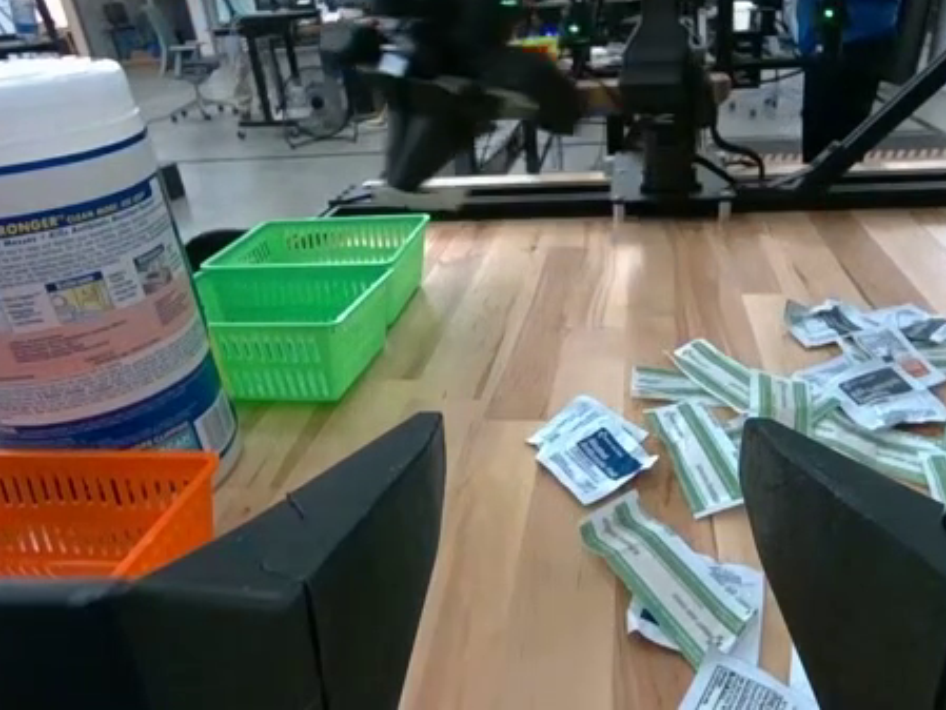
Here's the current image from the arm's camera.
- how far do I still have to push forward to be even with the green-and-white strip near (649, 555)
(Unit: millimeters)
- 156 millimetres.
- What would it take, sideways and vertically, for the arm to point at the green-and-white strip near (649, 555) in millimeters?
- Translate 36 millimetres right and 139 millimetres down.
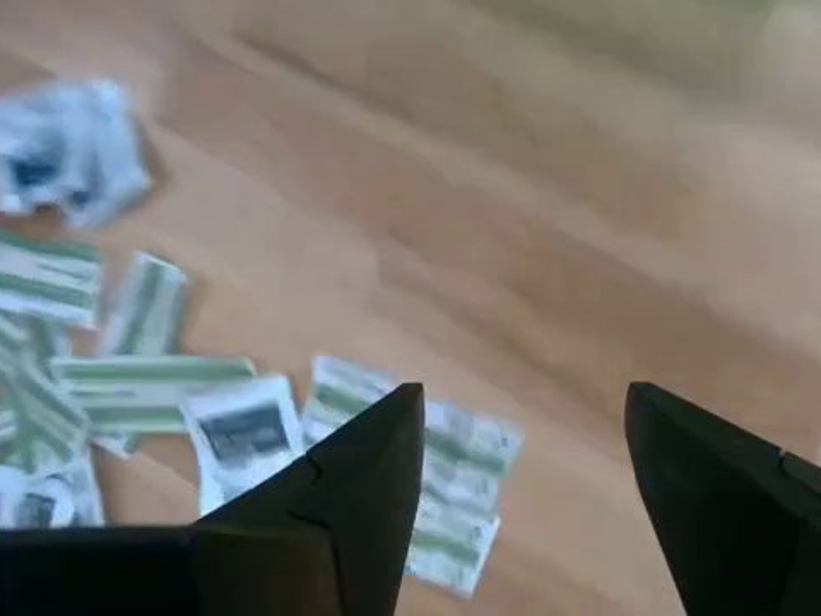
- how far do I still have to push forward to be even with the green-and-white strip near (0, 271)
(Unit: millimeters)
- 140 millimetres.
